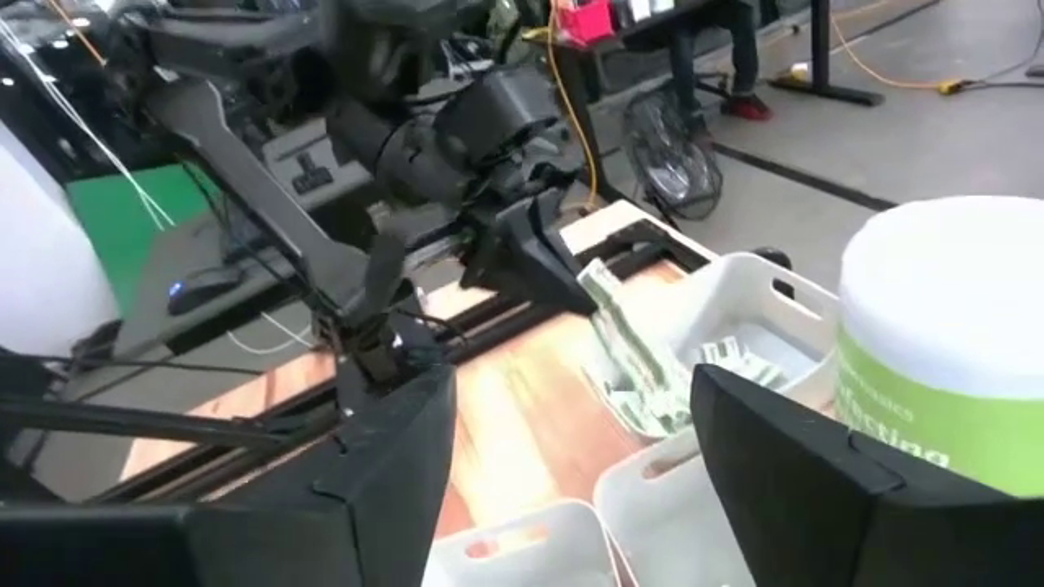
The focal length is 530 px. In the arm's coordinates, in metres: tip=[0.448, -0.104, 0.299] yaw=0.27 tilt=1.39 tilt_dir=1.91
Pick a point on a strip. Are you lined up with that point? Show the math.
Strip: pixel (617, 326)
Going straight down, the gripper lands: below the image
Error right in the image ≈ 0.002 m
Error up in the image ≈ 0.173 m
Image right, in the arm's axes = (cos(yaw), sin(yaw)) = (cos(0.27), sin(0.27)) = (0.964, 0.267)
Image up, in the arm's axes = (-sin(yaw), cos(yaw)) = (-0.267, 0.964)
Move = error right × image right + error up × image up = 0.002 × (0.964, 0.267) + 0.173 × (-0.267, 0.964) = (-0.044, 0.167) m
New position = tip + move = (0.448, -0.104) + (-0.044, 0.167) = (0.404, 0.063) m
Length of the move = √((-0.044)² + 0.167²) = 0.173 m
Lined up (within 0.02 m)? 0.173 ≥ 0.02, so no
